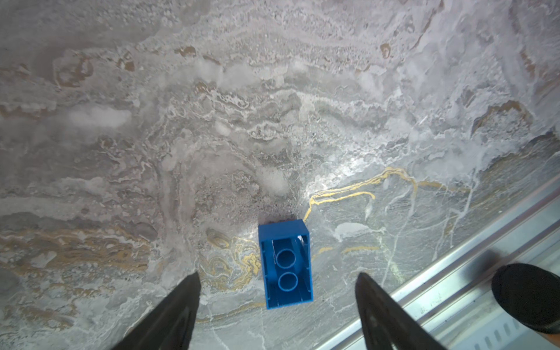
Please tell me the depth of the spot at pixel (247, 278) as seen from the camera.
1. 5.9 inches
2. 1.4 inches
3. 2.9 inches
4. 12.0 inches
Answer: 1. 5.9 inches
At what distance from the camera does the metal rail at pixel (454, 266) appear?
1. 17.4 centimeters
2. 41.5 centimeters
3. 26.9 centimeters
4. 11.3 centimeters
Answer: 1. 17.4 centimeters
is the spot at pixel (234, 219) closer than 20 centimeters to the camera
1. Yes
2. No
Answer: 1. Yes
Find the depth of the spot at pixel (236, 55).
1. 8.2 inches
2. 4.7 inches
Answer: 2. 4.7 inches
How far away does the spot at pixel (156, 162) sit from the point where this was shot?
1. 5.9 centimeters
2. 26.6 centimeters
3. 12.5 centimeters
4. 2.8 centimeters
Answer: 3. 12.5 centimeters
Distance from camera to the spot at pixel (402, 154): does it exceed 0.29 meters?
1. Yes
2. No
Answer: 2. No
